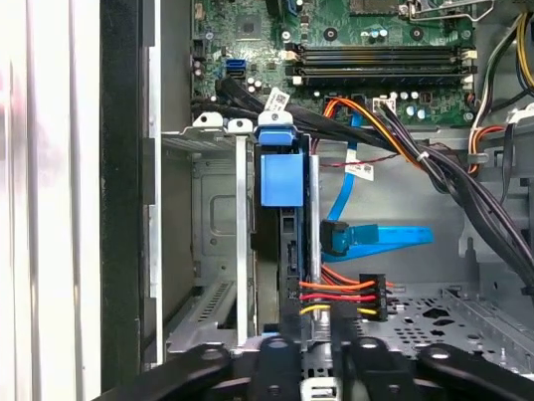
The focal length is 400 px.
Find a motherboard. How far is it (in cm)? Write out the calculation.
Location: (305, 13)
Edges: (193, 22), (473, 25)
Size in pixels = √((473 - 193)² + (25 - 22)²) = 280 px
Actual size ≈ 24.3 cm
Depth = focal length × actual size / size in pixels = 400 × 24.3 / 280 = 34.7 cm
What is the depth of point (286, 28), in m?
0.34
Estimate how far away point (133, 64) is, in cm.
18.3
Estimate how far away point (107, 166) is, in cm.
18.2
